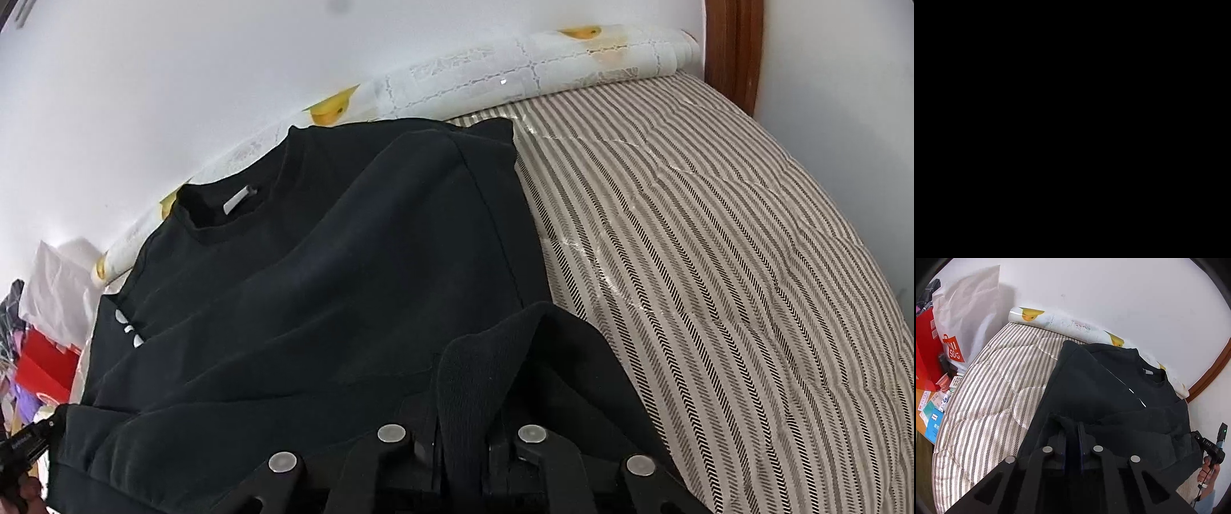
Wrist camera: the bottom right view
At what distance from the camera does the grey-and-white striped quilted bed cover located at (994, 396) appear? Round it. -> Approximately 0.14 m
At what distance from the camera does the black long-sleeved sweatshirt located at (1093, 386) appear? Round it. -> Approximately 0.17 m
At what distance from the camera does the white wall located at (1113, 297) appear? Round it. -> Approximately 0.24 m
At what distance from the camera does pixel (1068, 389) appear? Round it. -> Approximately 0.15 m
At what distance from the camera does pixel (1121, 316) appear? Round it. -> Approximately 0.28 m
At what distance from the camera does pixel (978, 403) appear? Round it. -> Approximately 0.13 m
